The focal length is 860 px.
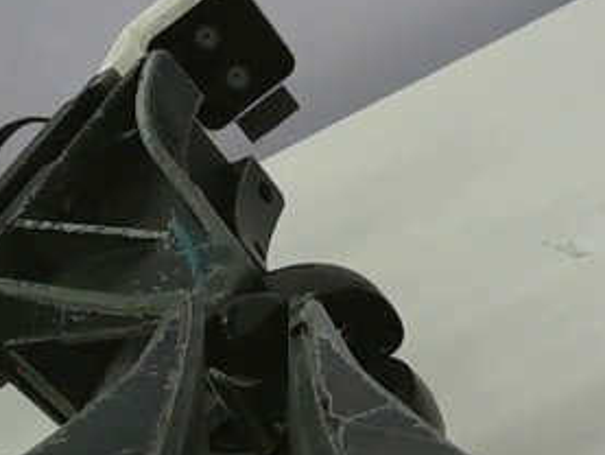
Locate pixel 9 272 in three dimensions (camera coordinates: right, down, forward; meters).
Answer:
(-0.073, 0.011, 0.209)

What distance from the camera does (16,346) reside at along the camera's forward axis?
208 millimetres

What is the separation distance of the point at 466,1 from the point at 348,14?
107mm

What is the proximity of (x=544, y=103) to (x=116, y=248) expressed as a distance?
0.464 m

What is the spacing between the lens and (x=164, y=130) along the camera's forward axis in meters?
0.232

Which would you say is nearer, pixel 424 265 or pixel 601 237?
pixel 601 237

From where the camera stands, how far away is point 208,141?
27.5 cm

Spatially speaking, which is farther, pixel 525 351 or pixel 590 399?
pixel 525 351

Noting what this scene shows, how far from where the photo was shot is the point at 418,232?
0.539 m

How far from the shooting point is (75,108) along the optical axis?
25.4cm

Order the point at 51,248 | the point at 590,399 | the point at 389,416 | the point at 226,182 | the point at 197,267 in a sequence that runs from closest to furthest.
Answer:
the point at 389,416 < the point at 197,267 < the point at 51,248 < the point at 226,182 < the point at 590,399

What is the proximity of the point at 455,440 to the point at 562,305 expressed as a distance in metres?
0.096

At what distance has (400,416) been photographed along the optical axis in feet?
0.310

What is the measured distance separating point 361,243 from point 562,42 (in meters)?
0.248

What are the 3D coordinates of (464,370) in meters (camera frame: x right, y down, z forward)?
(0.080, 0.072, 0.432)

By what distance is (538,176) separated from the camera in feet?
1.772

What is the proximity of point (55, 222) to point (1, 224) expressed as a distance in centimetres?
1.6

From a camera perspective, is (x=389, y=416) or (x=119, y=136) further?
(x=119, y=136)

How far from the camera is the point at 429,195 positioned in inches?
22.32

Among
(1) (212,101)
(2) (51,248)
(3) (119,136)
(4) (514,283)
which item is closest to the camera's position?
(2) (51,248)

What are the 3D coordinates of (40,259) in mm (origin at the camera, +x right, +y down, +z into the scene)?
(-66, 8, 211)

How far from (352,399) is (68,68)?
2.033 ft

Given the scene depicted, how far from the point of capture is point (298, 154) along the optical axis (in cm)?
68.0
